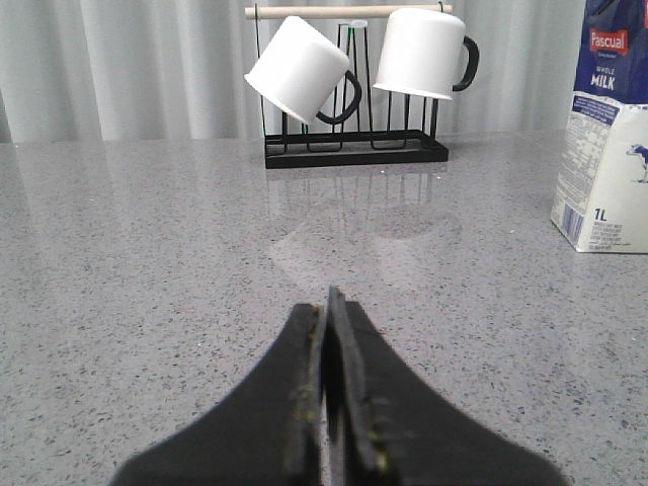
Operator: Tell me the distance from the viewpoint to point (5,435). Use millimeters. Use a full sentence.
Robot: Along the camera's viewing axis, point (5,435) is 212 mm out.
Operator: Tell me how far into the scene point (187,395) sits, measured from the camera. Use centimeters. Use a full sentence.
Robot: From the lens, point (187,395) is about 23.4 cm away.
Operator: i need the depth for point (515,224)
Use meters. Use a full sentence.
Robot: In this image, the depth of point (515,224) is roughly 0.423 m.
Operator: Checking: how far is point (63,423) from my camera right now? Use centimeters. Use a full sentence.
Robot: The distance from the camera to point (63,423) is 21.8 cm.
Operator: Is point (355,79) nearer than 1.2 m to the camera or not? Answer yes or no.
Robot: Yes
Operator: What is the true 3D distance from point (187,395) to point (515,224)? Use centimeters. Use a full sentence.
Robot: The segment joining point (187,395) and point (515,224) has a length of 30.6 cm.
